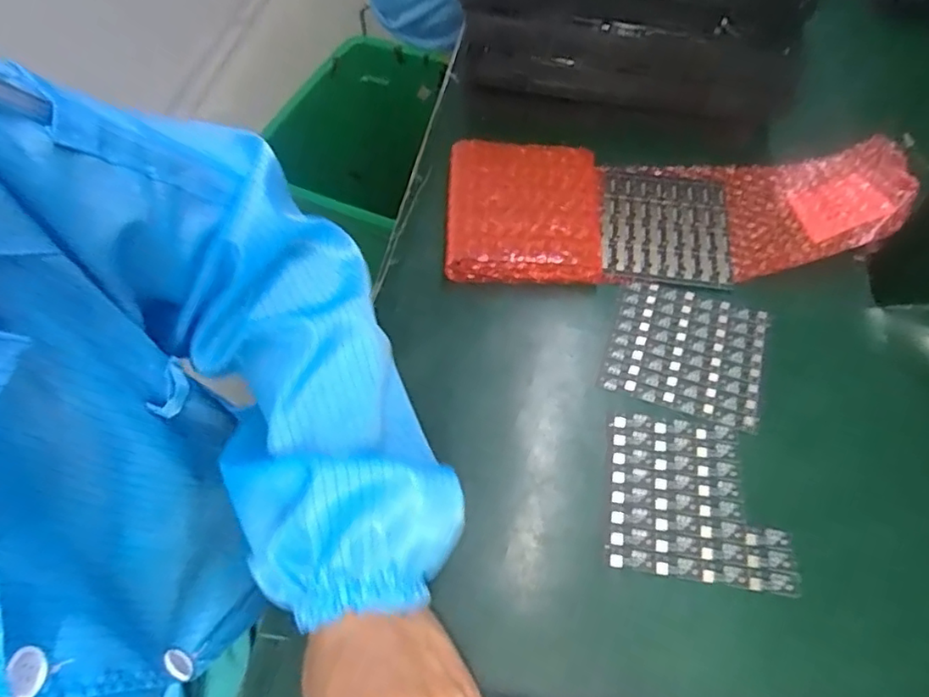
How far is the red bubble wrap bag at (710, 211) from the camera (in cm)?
43.8
